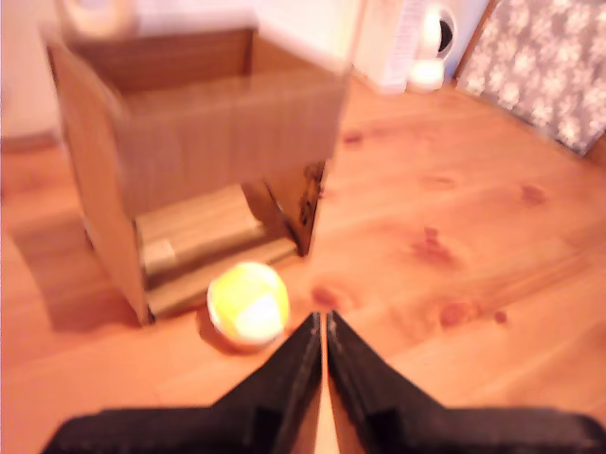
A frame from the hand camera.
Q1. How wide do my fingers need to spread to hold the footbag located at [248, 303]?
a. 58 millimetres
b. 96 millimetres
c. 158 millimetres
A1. a

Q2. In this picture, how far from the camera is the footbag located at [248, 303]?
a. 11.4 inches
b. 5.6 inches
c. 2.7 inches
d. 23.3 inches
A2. a

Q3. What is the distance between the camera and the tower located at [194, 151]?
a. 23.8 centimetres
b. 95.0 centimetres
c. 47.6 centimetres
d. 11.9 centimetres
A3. a

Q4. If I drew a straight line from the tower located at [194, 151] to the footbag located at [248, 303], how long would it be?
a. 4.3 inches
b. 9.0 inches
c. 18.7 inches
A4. a

